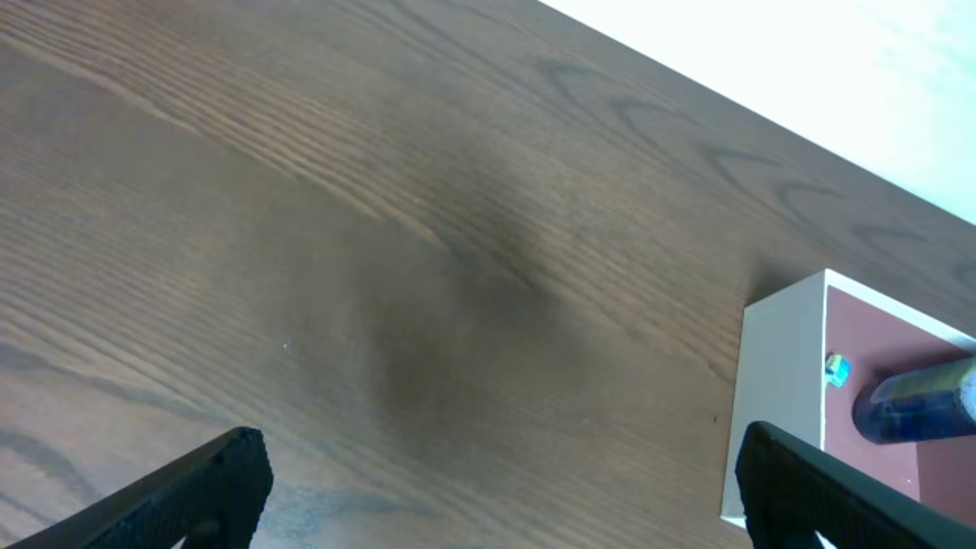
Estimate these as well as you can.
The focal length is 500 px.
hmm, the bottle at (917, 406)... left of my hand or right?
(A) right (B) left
(A) right
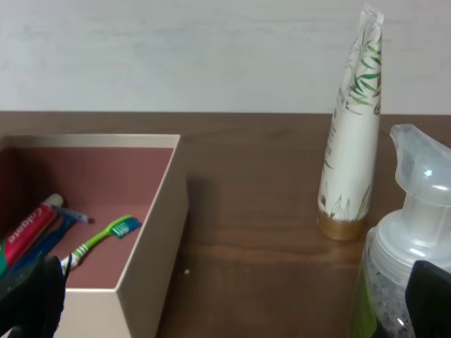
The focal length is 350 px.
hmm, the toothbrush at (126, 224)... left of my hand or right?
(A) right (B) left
(B) left
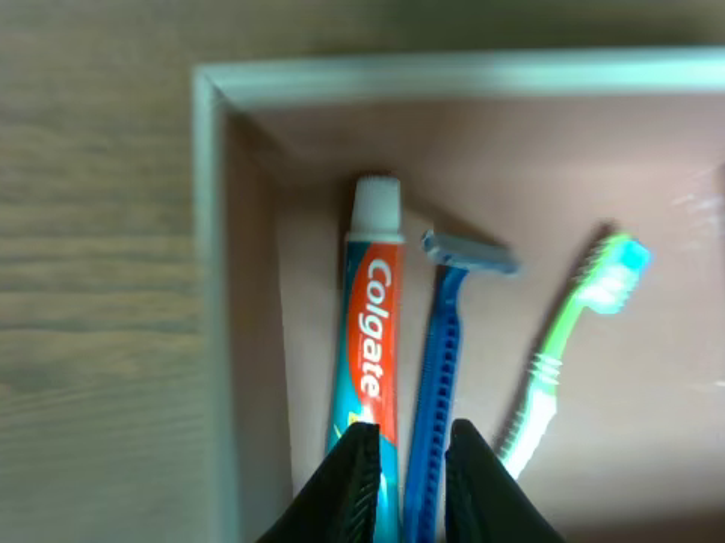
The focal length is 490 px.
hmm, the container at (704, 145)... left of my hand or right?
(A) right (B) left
(A) right
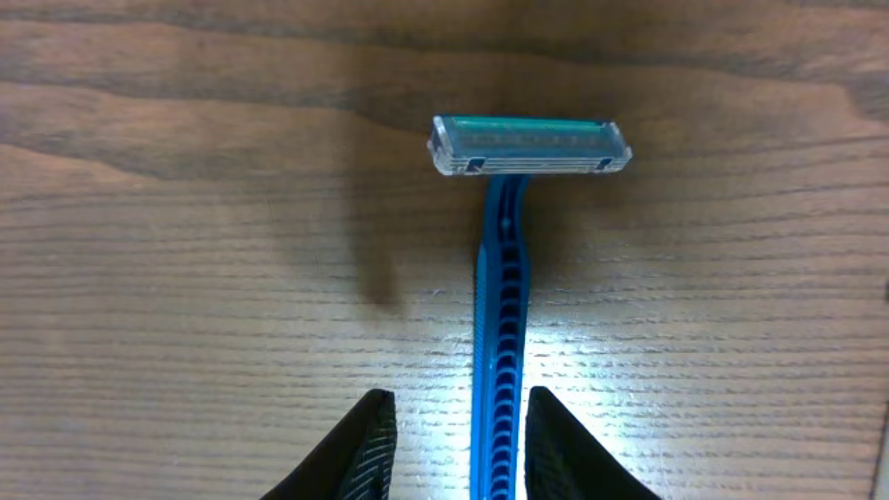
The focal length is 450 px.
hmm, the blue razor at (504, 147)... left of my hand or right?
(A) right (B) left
(A) right
